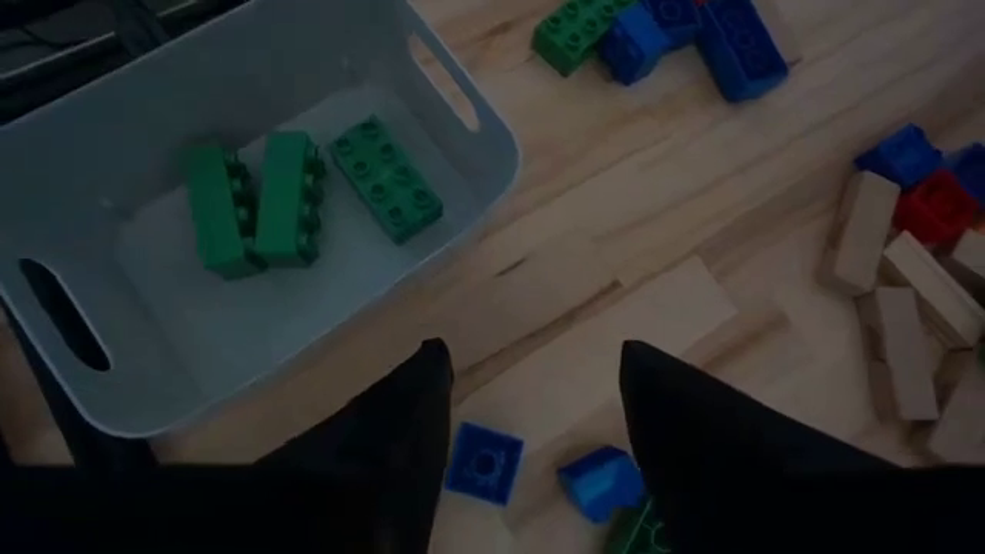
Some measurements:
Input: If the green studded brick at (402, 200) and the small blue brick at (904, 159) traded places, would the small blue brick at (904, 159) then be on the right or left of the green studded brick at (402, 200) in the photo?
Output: Left
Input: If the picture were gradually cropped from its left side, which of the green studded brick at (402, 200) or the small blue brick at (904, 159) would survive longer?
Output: The small blue brick
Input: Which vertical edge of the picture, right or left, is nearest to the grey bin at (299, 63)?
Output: Left
